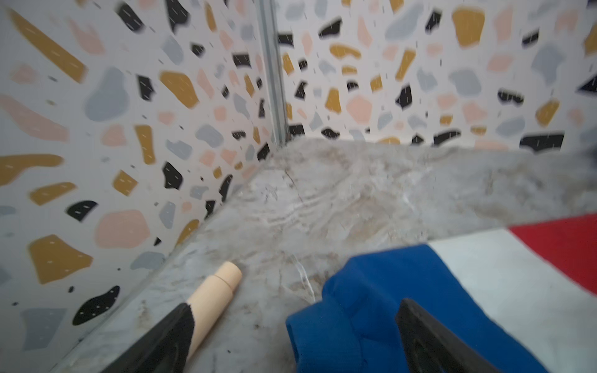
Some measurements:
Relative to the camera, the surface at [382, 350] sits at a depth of 13.3 centimetres.
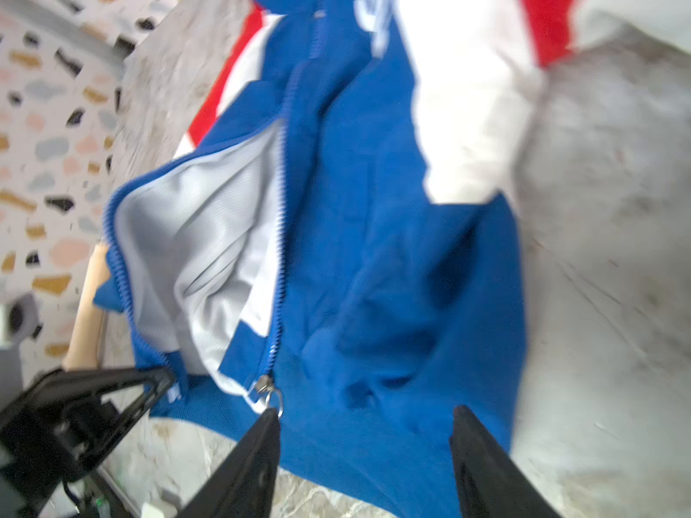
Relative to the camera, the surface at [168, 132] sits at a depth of 46.8 centimetres.
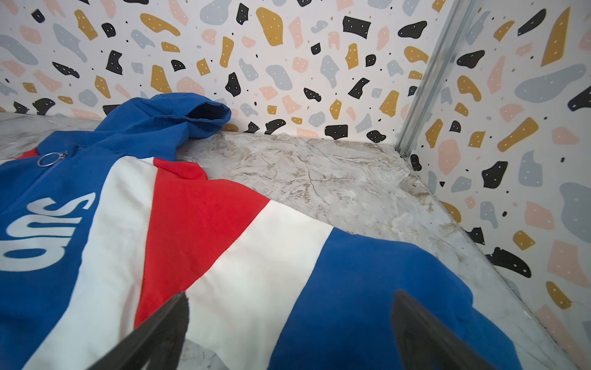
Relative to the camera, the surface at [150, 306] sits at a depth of 14.4 centimetres.
